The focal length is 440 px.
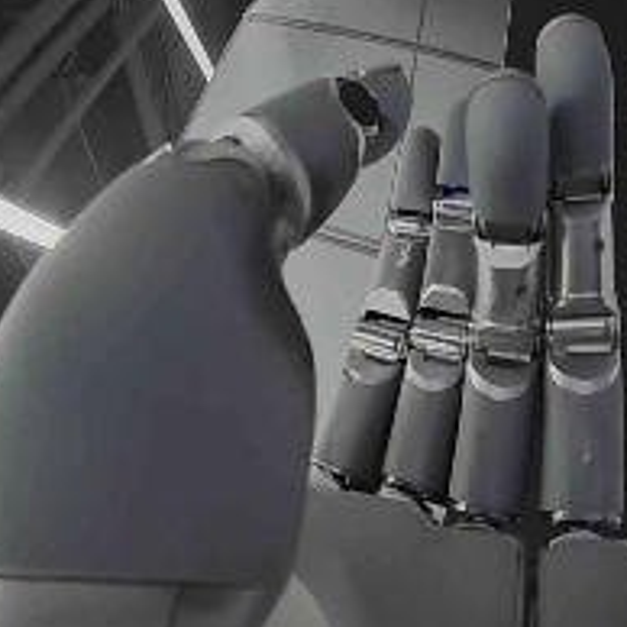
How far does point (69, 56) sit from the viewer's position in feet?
6.592

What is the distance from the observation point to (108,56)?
7.148 feet

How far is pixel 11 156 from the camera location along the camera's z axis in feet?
6.318

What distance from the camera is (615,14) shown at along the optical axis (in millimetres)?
349

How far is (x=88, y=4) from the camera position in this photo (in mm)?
1880

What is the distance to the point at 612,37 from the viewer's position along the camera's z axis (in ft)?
1.155

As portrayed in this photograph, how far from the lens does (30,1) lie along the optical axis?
6.321 ft

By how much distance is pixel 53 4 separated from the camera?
1686 mm
